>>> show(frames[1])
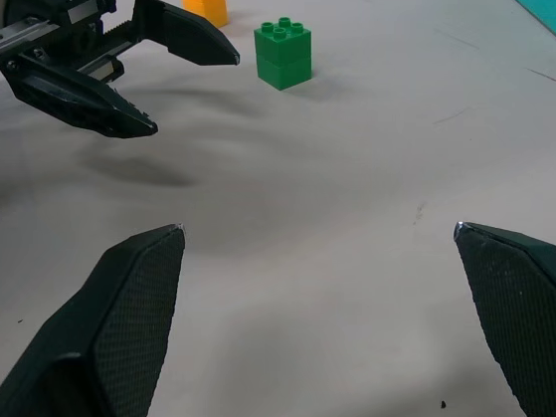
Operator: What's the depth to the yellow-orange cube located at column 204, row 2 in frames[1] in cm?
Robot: 35.4 cm
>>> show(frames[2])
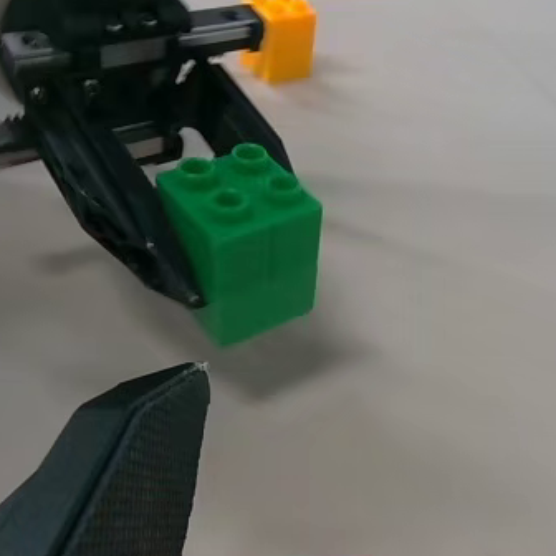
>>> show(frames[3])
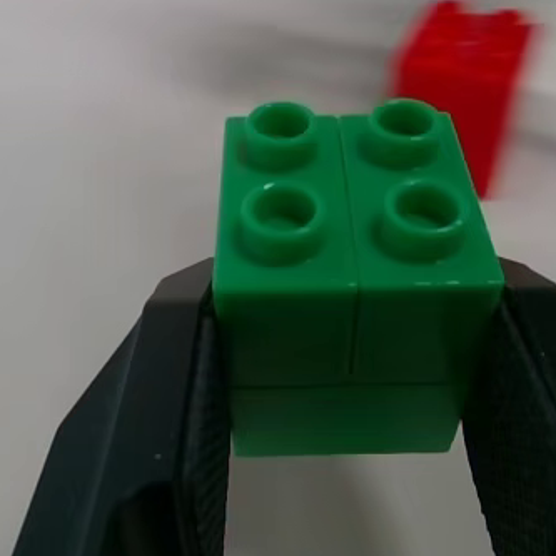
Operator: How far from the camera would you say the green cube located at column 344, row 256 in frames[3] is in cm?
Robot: 7.6 cm
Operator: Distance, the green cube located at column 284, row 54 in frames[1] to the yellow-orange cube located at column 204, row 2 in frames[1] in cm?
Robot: 13.2 cm
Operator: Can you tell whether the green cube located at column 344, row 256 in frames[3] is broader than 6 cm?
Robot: no
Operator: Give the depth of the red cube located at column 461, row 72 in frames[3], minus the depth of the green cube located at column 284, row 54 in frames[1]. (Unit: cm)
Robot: -11.2 cm
